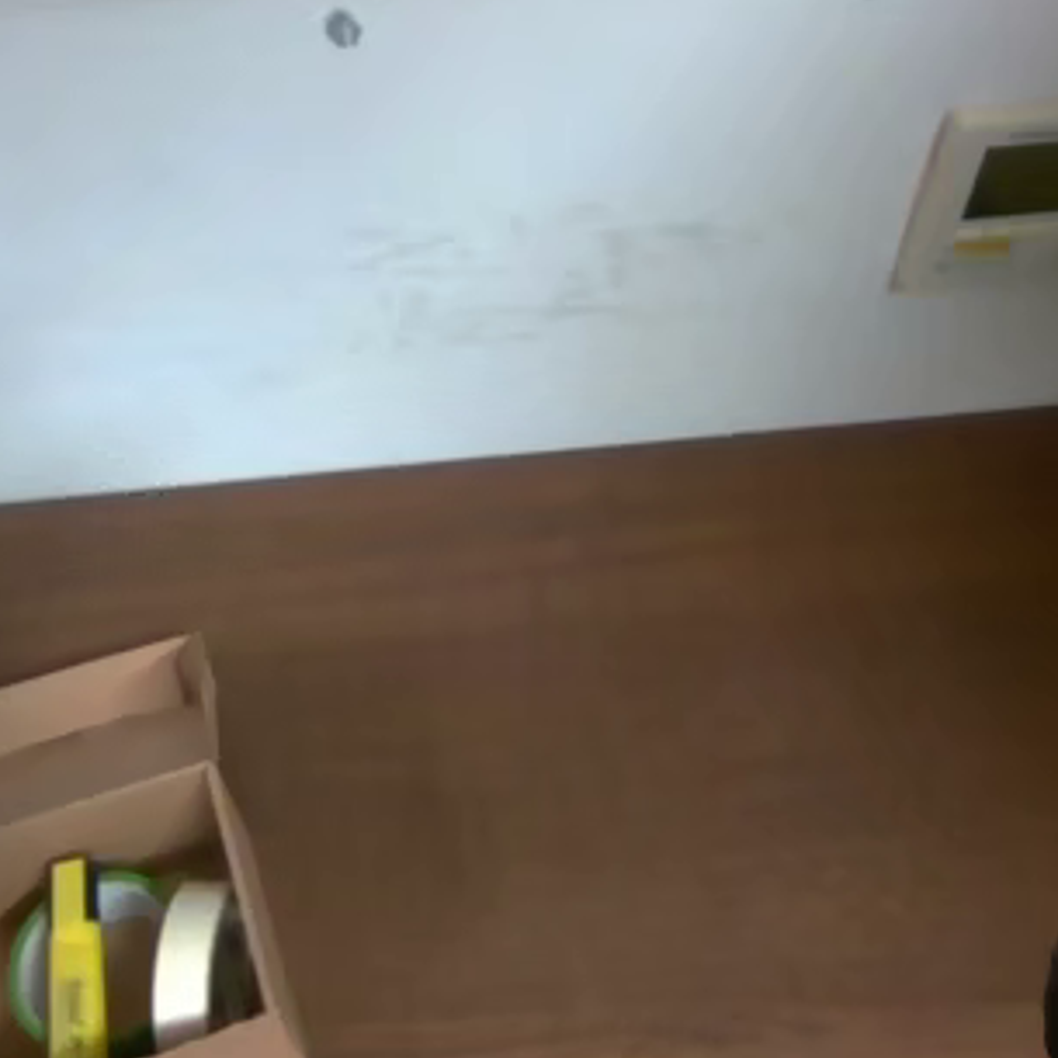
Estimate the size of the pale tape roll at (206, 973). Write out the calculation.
Physical span: about 6.7 cm
Edges: (204, 882), (204, 1031)
Span in pixels = 1031 - 882 = 149 px
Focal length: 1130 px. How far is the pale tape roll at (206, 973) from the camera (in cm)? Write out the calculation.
Depth = focal length * physical span / span in pixels = 1130 * 6.7 / 149 = 50.8 cm
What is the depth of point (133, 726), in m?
0.67
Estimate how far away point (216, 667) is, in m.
0.73
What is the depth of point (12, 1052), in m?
0.58
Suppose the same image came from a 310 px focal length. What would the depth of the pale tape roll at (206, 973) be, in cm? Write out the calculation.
Depth = focal length * physical span / span in pixels = 310 * 6.7 / 149 = 13.9 cm
